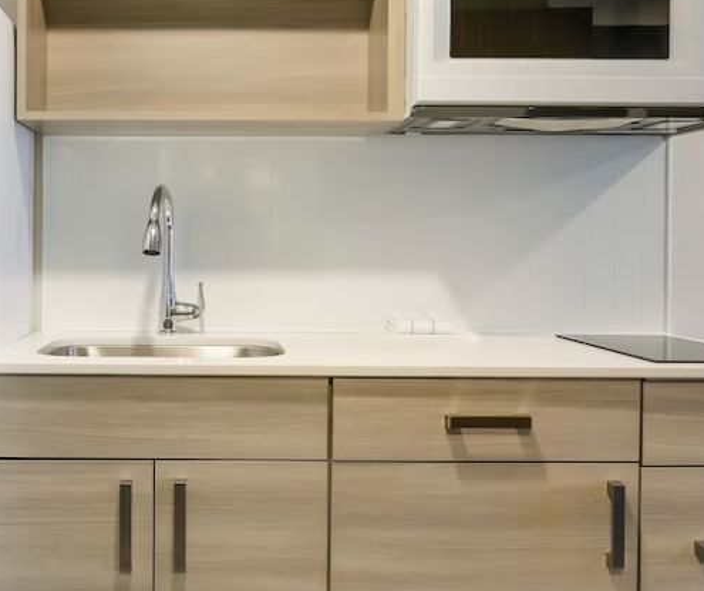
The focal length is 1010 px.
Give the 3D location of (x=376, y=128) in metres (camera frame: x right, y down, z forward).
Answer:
(0.05, -0.39, 2.40)

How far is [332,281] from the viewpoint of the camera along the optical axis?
250 centimetres

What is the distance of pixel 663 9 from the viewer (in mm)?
2202

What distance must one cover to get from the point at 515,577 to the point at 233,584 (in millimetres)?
526

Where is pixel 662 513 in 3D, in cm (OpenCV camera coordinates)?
(57, 41, 194)

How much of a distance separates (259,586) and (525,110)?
3.73 ft

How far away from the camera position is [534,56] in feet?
7.10

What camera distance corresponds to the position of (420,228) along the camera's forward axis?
2.53 metres

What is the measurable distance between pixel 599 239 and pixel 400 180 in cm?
51

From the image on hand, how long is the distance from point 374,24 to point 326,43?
14 cm

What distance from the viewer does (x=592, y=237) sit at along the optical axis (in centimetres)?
257

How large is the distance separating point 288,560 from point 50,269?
3.28 ft

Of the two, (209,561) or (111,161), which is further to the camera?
(111,161)

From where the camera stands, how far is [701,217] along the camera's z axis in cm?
263

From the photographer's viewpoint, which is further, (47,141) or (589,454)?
(47,141)

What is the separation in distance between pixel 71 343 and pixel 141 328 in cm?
23

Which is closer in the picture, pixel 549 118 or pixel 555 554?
pixel 555 554

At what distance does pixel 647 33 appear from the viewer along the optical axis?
2192mm

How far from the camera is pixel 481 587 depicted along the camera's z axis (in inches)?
74.9

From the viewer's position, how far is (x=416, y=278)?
252 cm

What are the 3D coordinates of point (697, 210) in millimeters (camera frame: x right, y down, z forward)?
(853, -210, 2624)
